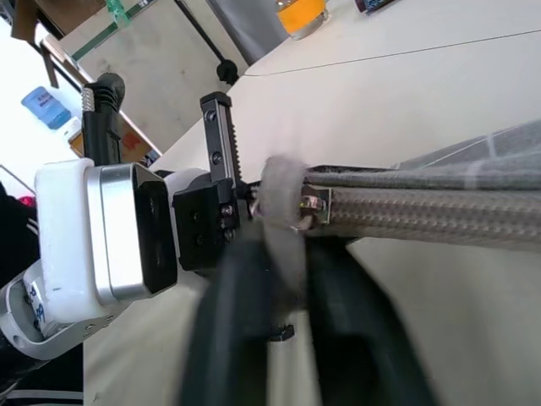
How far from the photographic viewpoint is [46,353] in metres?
0.187

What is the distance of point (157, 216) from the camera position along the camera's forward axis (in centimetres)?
10.9

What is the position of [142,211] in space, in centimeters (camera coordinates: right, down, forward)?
(-3.6, 0.2, 9.7)

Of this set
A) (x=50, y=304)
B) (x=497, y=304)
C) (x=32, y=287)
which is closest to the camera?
(x=50, y=304)

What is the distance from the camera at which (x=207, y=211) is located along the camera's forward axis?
0.424ft

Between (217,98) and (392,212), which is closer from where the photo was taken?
(392,212)

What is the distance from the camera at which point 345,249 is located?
0.071 m

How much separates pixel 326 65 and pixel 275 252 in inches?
16.96

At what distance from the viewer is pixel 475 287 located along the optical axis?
0.133 metres

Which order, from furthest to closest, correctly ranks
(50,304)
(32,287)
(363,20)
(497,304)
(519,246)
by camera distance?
(363,20) → (32,287) → (497,304) → (50,304) → (519,246)

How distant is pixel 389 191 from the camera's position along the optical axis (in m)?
0.073

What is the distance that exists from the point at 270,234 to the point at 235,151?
84mm

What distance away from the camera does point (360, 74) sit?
35.0 centimetres

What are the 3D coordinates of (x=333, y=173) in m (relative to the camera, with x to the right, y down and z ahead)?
(0.016, -0.007, 0.081)

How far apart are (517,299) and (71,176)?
15.6 centimetres

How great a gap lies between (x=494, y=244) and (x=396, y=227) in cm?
1.8

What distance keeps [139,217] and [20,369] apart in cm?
18.2

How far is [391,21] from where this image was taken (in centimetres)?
40.3

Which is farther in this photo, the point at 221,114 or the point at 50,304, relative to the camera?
the point at 221,114

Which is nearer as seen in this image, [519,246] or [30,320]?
[519,246]

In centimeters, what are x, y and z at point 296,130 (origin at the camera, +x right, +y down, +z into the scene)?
(3.3, -7.8, 35.5)

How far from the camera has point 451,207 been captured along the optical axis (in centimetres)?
6.6

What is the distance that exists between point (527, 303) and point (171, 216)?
136 mm
